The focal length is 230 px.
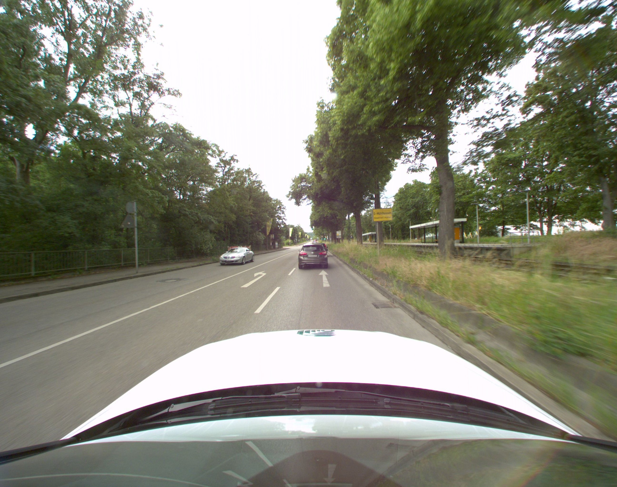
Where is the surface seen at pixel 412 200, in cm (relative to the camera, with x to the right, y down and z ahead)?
(1735, -716, 4013)

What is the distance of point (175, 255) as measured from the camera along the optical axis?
1896 cm

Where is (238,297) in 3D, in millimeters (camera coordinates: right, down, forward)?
(-2133, 1567, 6630)

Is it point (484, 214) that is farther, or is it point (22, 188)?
point (484, 214)

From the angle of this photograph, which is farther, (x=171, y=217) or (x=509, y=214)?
(x=509, y=214)

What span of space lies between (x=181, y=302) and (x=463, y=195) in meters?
33.2

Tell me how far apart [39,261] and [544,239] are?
3045 cm

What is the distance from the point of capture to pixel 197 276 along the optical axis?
1146 centimetres

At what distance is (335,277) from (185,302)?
579 cm

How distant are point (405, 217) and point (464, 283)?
4684 centimetres

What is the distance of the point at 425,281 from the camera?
17.2 ft

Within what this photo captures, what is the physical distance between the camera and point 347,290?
24.3 ft

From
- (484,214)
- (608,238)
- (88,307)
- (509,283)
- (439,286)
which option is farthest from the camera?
(484,214)

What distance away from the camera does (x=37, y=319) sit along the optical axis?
4966 millimetres

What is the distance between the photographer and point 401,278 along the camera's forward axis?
6553 millimetres

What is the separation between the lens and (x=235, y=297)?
21.8ft

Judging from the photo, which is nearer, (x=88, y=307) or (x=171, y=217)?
(x=88, y=307)

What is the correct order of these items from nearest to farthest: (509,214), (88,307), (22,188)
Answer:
(88,307)
(22,188)
(509,214)

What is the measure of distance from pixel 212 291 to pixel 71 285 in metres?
5.50

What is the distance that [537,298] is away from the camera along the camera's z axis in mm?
2705

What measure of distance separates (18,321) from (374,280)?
353 inches

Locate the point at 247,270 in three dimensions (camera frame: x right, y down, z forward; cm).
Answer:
(-385, 163, 1359)

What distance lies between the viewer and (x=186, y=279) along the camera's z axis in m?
10.5
